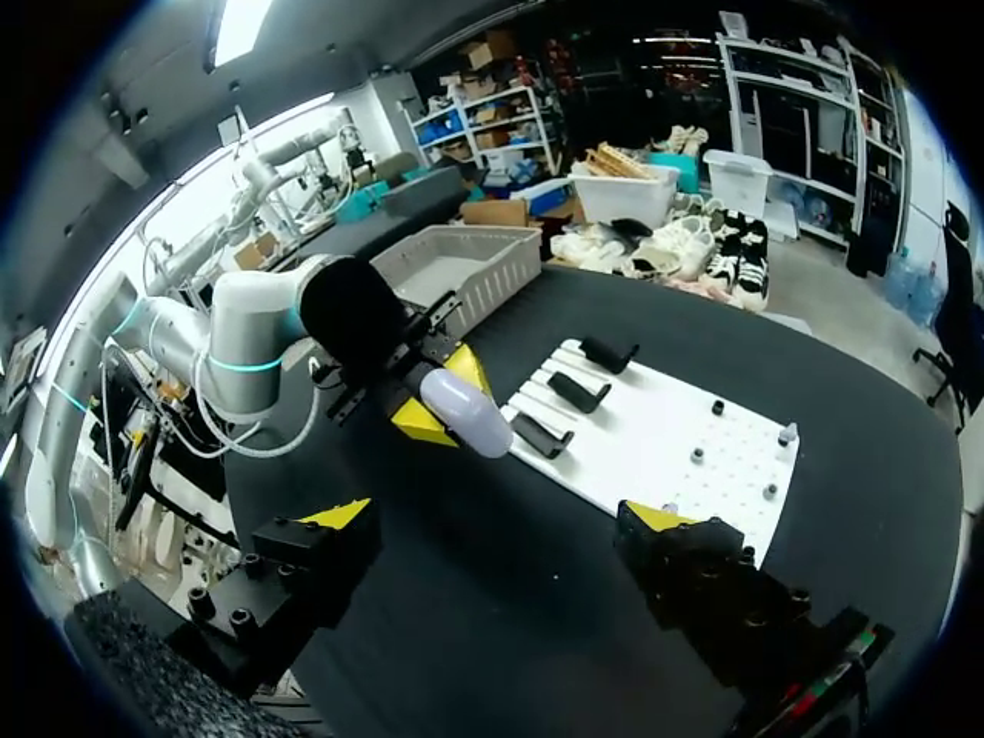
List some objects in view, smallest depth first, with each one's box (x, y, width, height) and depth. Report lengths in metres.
- white pegboard: [503, 340, 297, 224], 0.271 m
- grey plastic crate: [372, 226, 169, 112], 0.440 m
- black sneaker: [733, 232, 36, 80], 0.633 m
- black sneaker: [698, 234, 46, 60], 0.700 m
- teal plastic container: [649, 152, 51, 42], 0.999 m
- white plastic bin: [569, 165, 111, 64], 1.067 m
- cardboard box: [460, 200, 69, 28], 1.496 m
- cardboard box: [475, 129, 35, 20], 3.044 m

